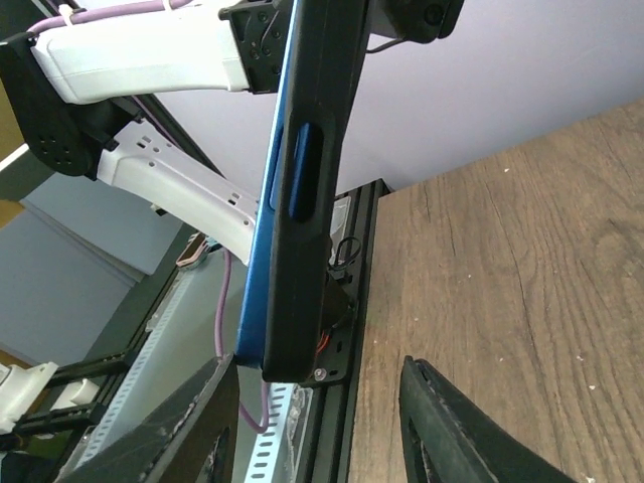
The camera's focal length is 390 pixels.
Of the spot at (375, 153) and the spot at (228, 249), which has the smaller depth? The spot at (228, 249)
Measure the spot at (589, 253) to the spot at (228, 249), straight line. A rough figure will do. 37 centimetres
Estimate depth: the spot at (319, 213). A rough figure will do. 8 centimetres
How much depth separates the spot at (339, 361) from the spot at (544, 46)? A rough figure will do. 8 centimetres
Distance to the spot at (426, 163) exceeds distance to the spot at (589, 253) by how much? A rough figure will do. 31 centimetres
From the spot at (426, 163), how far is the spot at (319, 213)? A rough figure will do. 66 centimetres
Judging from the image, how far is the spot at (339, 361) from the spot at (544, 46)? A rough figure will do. 51 centimetres
